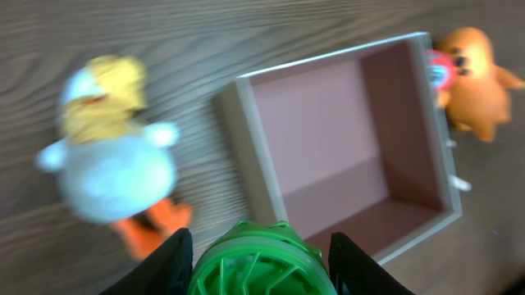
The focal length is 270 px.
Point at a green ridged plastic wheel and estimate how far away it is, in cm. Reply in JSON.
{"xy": [259, 261], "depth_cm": 7.9}
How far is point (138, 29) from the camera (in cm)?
24.3
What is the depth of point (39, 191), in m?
0.220
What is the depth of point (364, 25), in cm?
33.4
